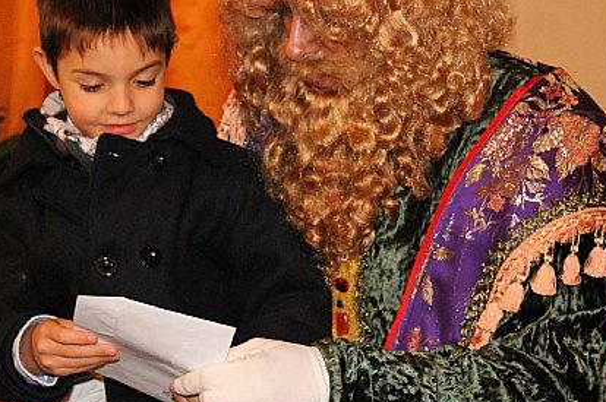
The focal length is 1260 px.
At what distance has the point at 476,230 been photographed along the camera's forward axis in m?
2.06

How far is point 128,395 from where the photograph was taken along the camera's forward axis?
6.93 feet

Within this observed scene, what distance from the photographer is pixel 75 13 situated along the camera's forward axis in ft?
6.82

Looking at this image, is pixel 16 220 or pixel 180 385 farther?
pixel 16 220

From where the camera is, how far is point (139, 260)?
80.9 inches

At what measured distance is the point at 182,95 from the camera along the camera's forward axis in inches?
88.5

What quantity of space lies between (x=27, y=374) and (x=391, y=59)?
2.59 feet

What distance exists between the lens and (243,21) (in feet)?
7.43

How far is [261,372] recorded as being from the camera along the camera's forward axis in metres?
1.78

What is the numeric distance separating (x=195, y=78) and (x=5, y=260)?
75.4 inches

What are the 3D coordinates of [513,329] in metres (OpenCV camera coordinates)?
(0.33, 0.20, 2.01)

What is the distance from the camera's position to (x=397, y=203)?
2.17 m

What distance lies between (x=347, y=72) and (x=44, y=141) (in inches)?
21.3

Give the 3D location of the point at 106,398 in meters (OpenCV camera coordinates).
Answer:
(-0.33, 0.34, 2.14)

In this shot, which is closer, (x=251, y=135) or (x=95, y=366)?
(x=95, y=366)

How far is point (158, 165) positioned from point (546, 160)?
65 centimetres

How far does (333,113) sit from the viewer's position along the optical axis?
86.1 inches

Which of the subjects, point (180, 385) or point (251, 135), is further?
point (251, 135)

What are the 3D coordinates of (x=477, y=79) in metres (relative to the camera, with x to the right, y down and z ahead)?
(0.30, -0.21, 2.13)

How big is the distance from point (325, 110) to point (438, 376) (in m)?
0.53

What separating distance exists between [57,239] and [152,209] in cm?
17
